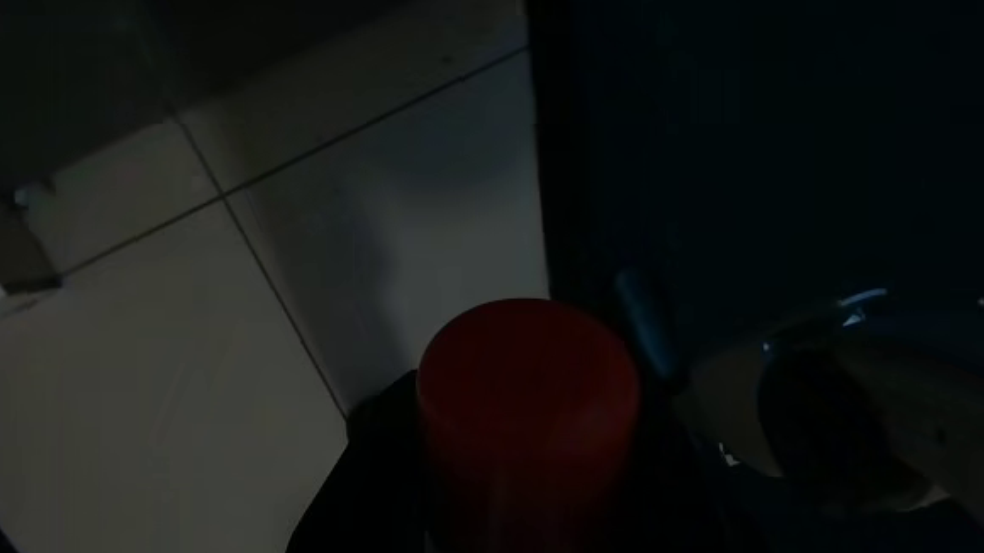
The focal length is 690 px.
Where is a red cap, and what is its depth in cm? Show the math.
Position in the image: (526, 385)
Edges: (426, 452), (631, 433)
Span in pixels = √((631 - 426)² + (452 - 433)²) = 206 px
Real span ≈ 2.2 cm
Depth = focal length × real span / span in pixels = 690 × 2.2 / 206 = 7.4 cm
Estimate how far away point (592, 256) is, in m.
0.63
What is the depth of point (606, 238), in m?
0.63
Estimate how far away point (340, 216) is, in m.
0.64
